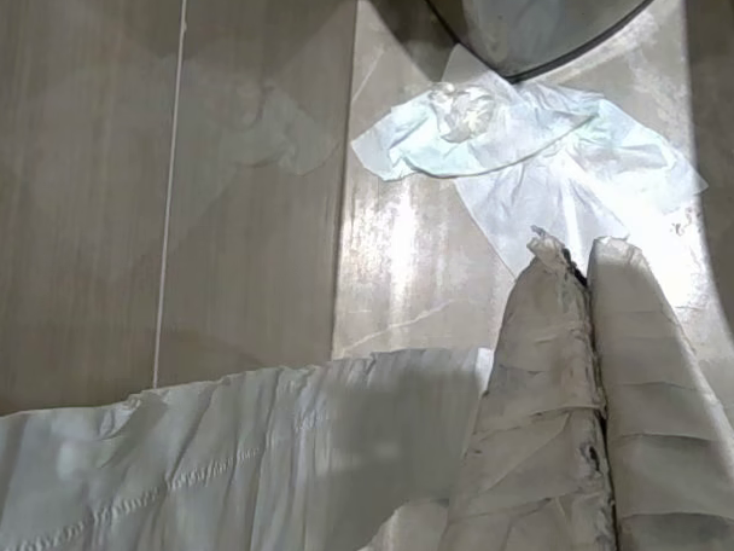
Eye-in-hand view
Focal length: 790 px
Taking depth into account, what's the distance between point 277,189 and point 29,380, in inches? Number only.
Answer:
9.5
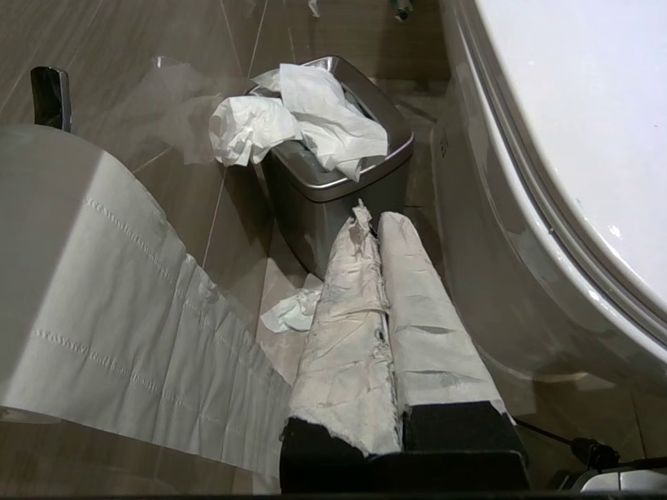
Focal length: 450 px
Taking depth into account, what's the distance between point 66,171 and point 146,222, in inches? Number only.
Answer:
1.7
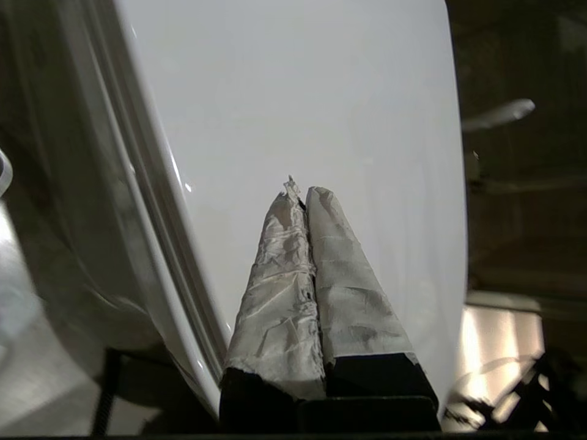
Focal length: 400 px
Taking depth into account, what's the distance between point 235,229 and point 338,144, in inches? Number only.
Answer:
5.3
